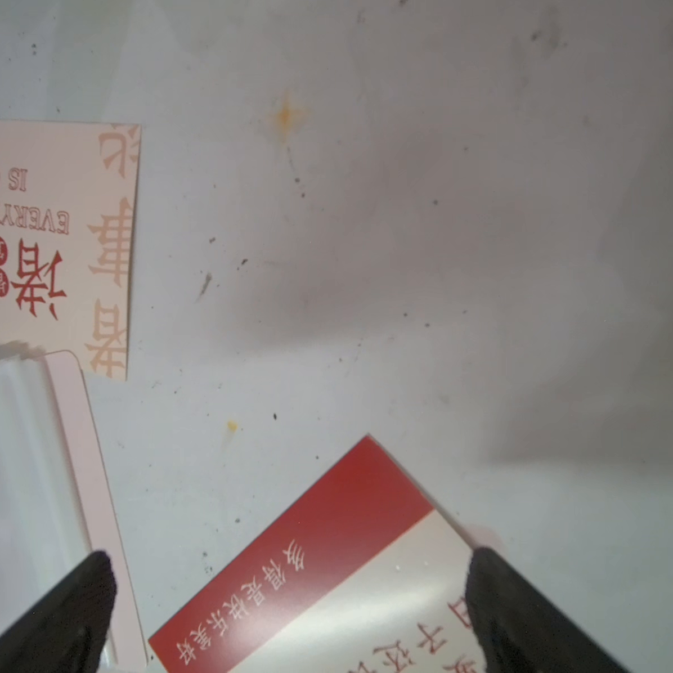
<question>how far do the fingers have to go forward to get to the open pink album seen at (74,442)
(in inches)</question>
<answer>3.1</answer>
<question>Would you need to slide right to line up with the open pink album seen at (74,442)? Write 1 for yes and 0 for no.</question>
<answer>0</answer>
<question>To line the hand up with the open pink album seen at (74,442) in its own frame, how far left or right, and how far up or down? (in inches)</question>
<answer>left 4.1, then down 1.1</answer>
